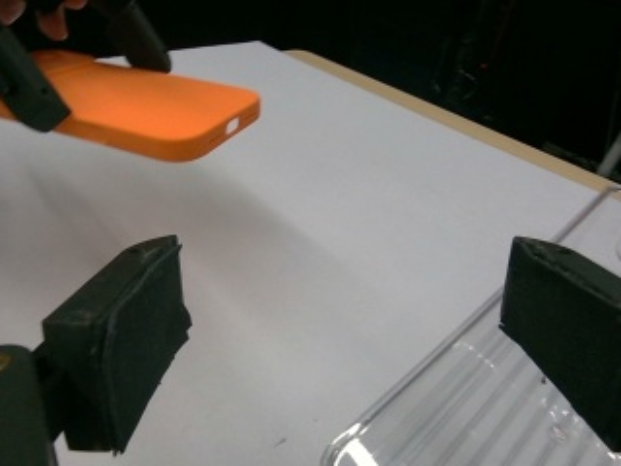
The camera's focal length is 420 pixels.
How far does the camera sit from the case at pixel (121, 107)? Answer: 19.1 centimeters
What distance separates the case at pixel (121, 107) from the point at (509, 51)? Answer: 201.3 centimeters
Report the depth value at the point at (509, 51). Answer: 181.3 centimeters
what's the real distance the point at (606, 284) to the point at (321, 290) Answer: 19.5 centimeters
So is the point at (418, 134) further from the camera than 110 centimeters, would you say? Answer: no
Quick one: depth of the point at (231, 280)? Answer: 26.2 centimeters
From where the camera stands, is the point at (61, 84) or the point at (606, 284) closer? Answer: the point at (606, 284)
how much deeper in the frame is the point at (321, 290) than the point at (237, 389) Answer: 5.8 centimeters
